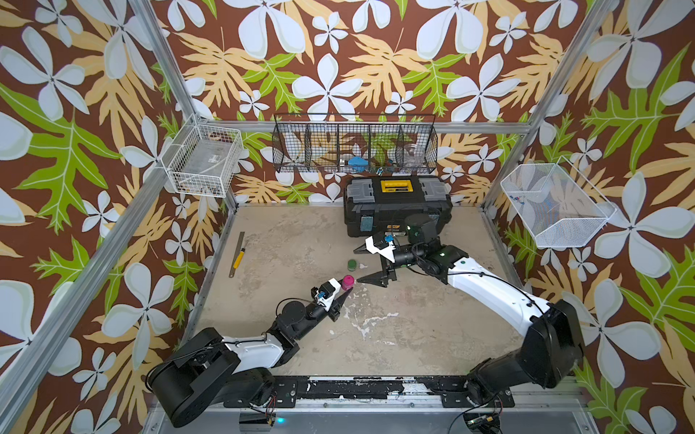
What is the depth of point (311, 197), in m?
1.251
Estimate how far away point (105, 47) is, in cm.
60.3
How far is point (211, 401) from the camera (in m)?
0.453
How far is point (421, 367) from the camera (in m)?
0.807
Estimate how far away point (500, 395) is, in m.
0.751
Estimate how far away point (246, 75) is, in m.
0.834
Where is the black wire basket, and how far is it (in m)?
(340, 143), 0.991 m
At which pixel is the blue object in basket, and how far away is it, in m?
(359, 164), 0.959 m
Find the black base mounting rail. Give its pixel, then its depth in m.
(453, 391), 0.757 m
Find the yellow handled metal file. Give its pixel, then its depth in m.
(240, 252), 1.056 m
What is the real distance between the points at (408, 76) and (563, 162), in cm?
55.0
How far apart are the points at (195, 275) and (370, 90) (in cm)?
89.3
